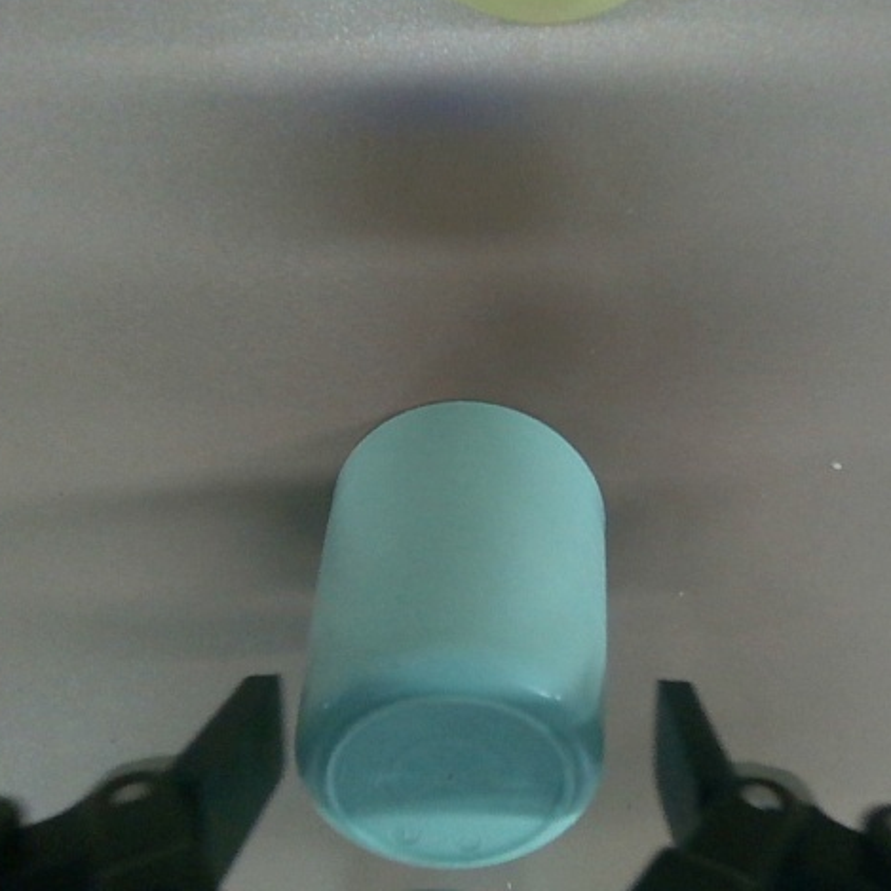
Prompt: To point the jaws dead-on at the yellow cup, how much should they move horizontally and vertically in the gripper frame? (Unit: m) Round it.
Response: right by 0.01 metres, up by 0.15 metres

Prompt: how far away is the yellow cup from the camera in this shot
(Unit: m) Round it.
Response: 0.15 metres

